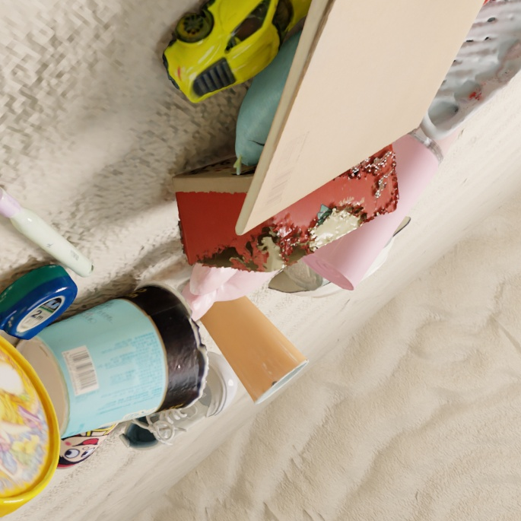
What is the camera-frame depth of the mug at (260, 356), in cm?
80.4
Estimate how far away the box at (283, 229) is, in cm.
49.6
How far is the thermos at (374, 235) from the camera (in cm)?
65.7
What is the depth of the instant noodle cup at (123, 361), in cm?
54.1
